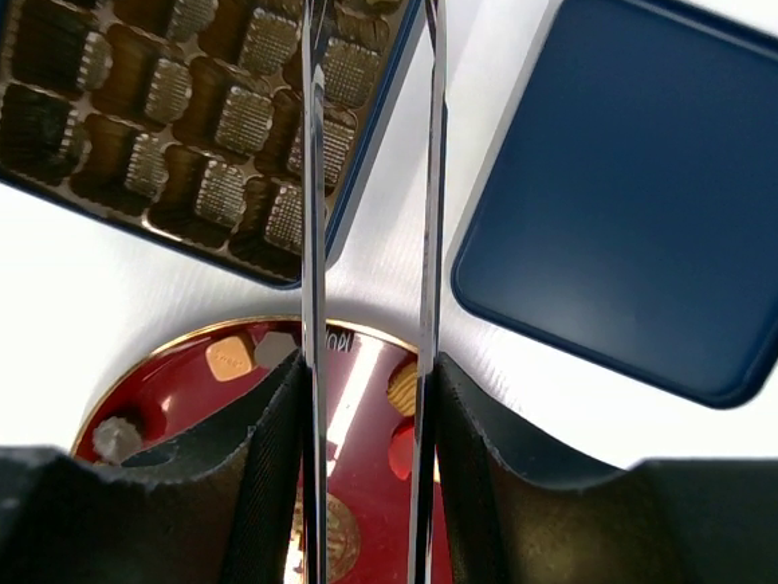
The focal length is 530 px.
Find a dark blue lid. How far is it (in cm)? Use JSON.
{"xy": [635, 239], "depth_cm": 28.9}
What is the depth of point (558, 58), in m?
0.274
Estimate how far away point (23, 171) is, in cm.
26.2
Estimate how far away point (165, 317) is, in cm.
31.9
